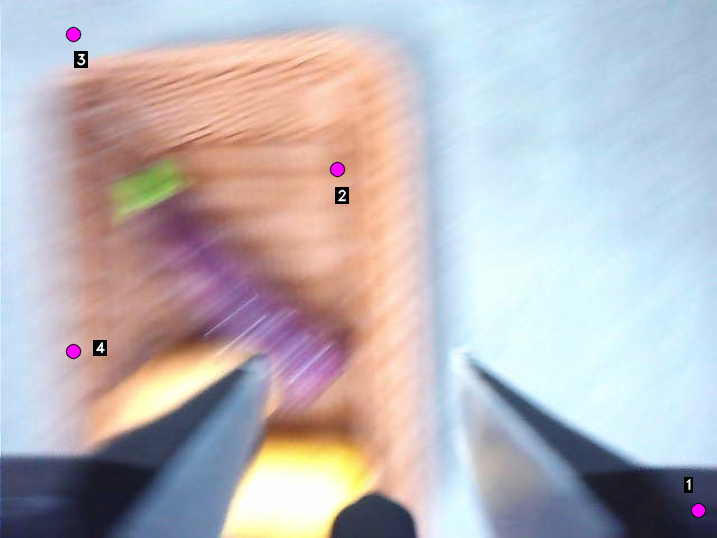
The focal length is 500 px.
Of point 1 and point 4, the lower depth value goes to point 1.
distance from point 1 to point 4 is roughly 28.7 centimeters
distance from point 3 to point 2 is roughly 19.9 centimeters
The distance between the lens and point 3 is 32.9 centimeters.
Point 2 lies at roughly 30.1 centimeters from the camera.
